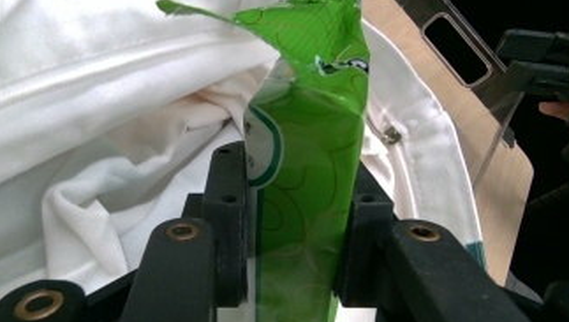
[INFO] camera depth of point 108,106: 6.0 in.
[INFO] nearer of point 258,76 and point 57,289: Point 57,289.
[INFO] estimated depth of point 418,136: 8.5 in.
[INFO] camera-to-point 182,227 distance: 3.0 in.
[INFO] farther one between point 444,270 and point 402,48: Point 402,48.
